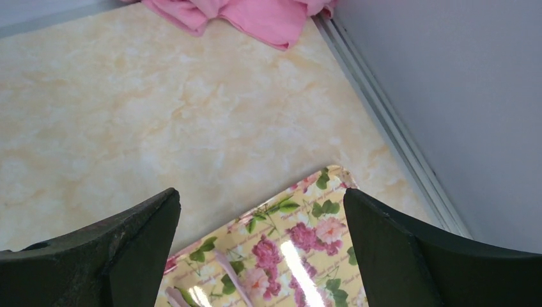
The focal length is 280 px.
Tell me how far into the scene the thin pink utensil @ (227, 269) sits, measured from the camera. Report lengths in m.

The depth is 0.299 m.

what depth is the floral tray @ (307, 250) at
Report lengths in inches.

The floral tray @ (307, 250) sits about 12.8 in away.

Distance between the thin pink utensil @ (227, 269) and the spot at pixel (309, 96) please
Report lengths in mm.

Around 243 mm.

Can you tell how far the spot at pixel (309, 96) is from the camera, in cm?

Looks like 38.4 cm.

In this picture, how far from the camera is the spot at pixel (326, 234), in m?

Estimated at 0.333 m.

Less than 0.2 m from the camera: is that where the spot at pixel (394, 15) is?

no

